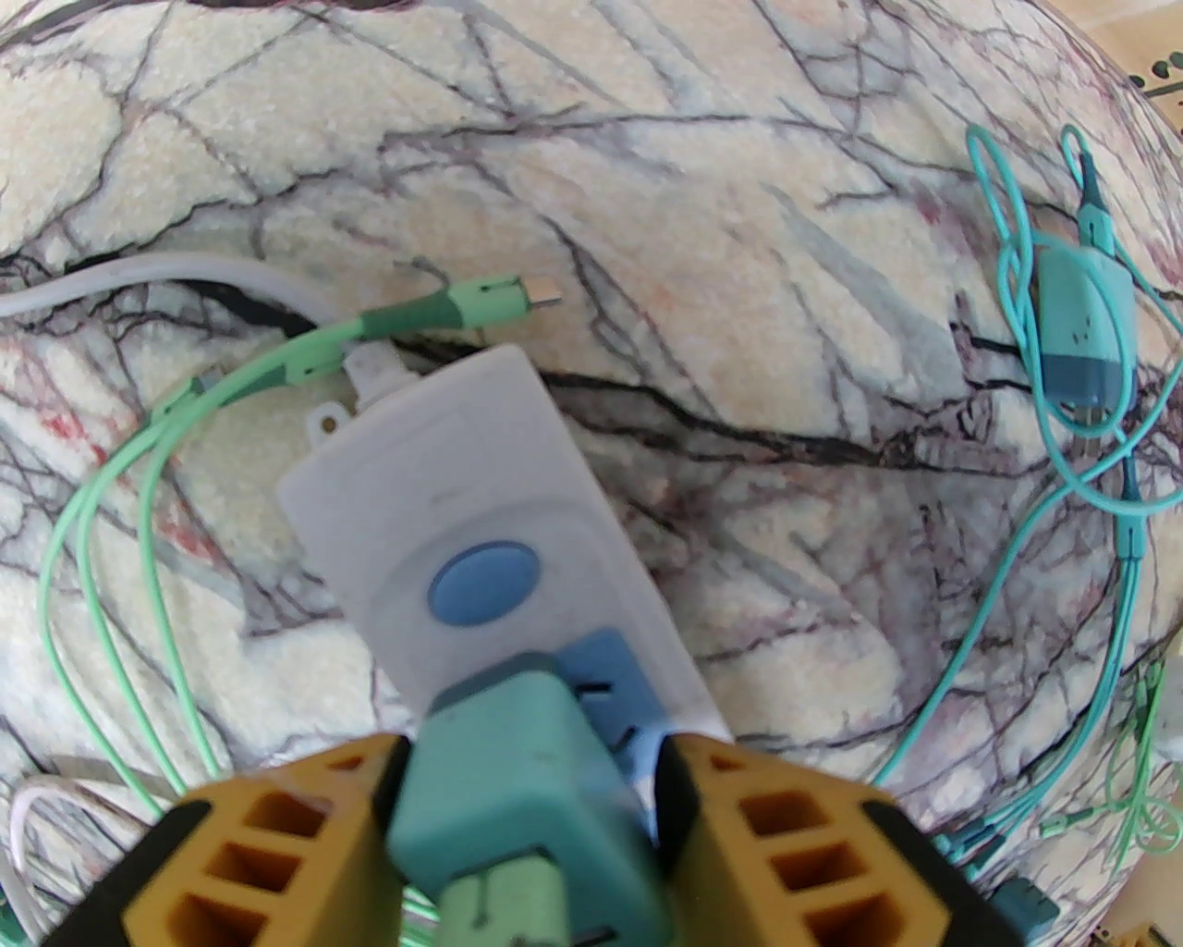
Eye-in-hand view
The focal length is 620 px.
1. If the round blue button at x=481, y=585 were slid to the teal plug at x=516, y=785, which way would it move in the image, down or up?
down
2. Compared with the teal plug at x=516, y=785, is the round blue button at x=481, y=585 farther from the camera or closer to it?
farther
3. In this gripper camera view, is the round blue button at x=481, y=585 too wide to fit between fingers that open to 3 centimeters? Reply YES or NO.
NO
